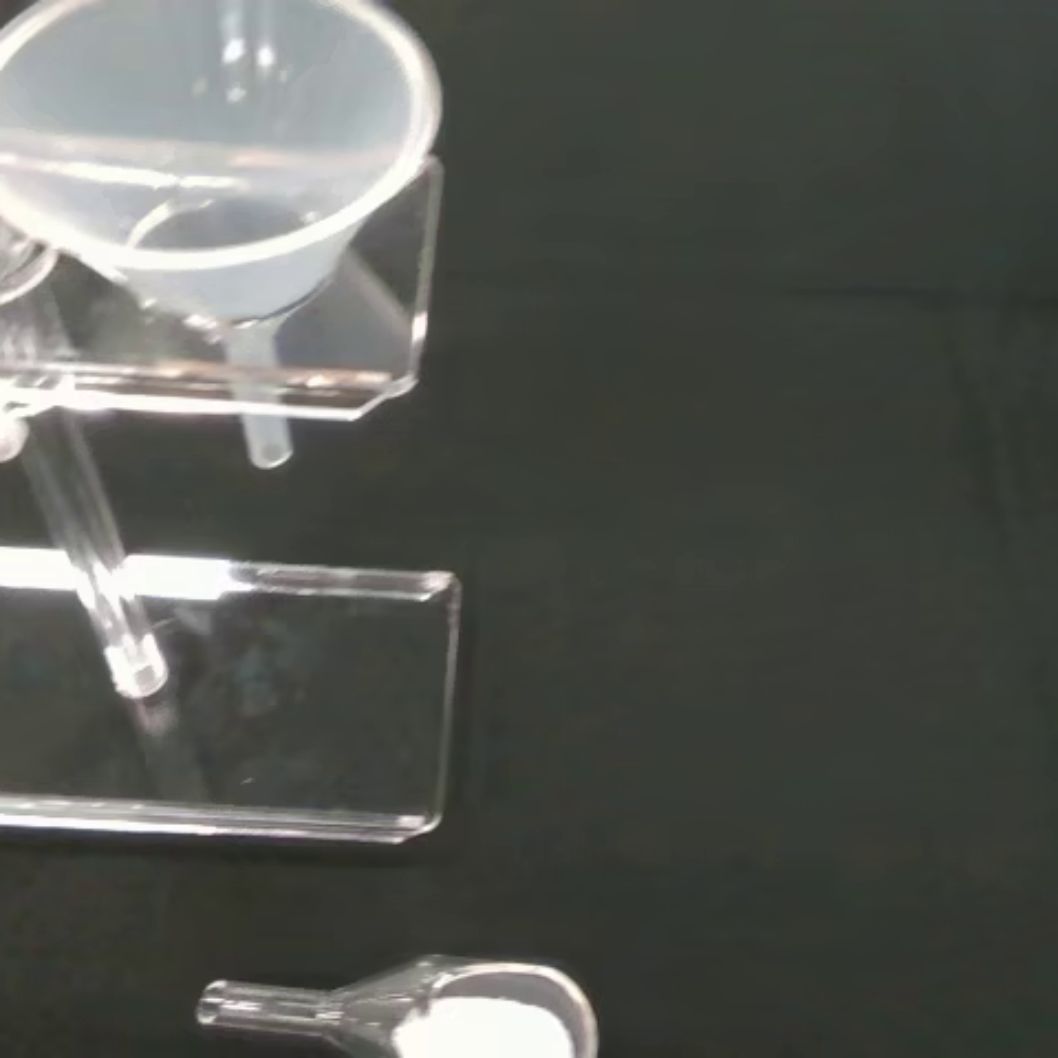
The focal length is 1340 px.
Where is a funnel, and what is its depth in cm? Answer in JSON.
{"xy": [437, 1008], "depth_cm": 36.1}
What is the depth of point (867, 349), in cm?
54.2
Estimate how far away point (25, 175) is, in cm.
25.5
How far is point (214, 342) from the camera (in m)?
0.28
